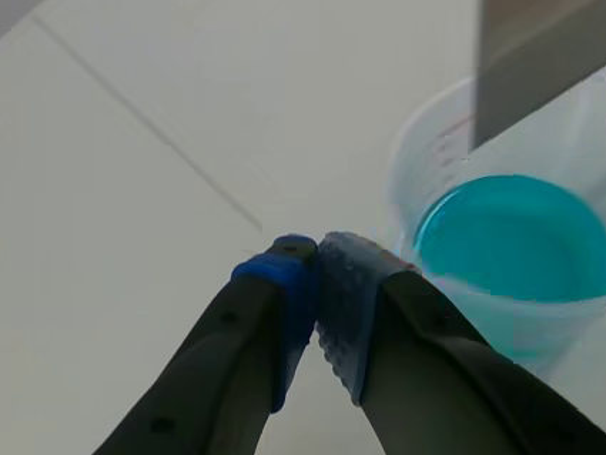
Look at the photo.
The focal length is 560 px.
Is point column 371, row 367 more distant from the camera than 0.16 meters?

No

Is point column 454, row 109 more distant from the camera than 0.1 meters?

Yes

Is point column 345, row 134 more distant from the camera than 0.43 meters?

No

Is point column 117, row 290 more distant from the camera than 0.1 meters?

Yes

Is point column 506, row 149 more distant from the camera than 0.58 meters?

No

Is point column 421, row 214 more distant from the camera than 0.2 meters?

Yes

